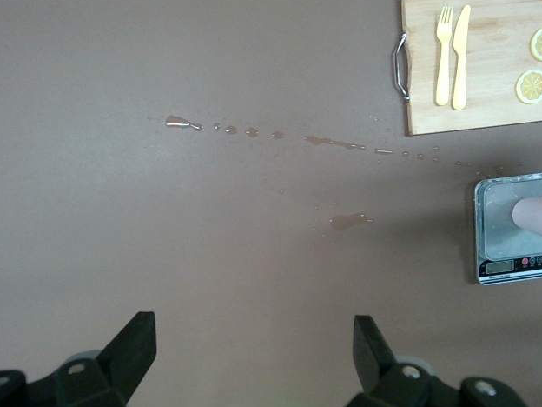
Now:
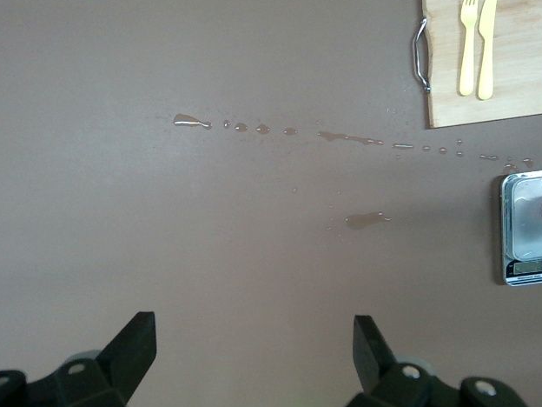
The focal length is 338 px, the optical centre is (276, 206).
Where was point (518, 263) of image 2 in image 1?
[490, 263]
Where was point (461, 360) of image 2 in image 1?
[438, 357]
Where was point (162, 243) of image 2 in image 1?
[151, 241]
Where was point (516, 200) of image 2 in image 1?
[487, 203]
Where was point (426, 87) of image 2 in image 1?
[406, 97]
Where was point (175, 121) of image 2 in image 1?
[166, 122]
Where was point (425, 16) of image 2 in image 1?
[404, 32]
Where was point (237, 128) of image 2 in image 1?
[227, 130]
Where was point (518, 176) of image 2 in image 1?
[490, 181]
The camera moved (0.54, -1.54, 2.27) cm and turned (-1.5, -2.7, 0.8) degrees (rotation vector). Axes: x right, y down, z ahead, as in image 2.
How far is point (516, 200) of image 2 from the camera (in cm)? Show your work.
In image 1: (487, 203)
Lens distortion: small
With the camera's turn undone = (487, 203) rotated by (1.5, 2.7, -0.8) degrees = (510, 191)
Parallax in y = 191 - 200 = -9 px, too small to triangulate
Estimated depth ≈ 56.0 cm
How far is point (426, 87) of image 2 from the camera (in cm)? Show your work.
In image 1: (406, 97)
Lens distortion: small
With the camera's turn undone = (406, 97) rotated by (1.5, 2.7, -0.8) degrees = (424, 83)
Parallax in y = 83 - 87 = -4 px, too small to triangulate
Estimated depth ≈ 55.7 cm
